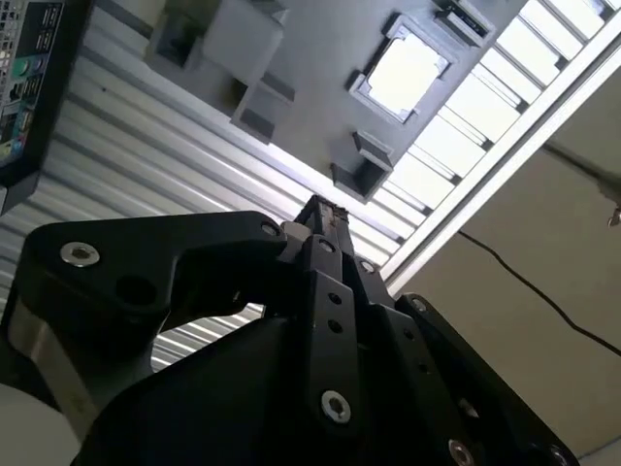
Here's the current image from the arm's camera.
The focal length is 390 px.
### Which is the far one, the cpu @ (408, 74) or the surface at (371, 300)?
the cpu @ (408, 74)

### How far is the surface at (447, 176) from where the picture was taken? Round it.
14 inches

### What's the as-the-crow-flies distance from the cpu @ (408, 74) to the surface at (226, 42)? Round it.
7 inches

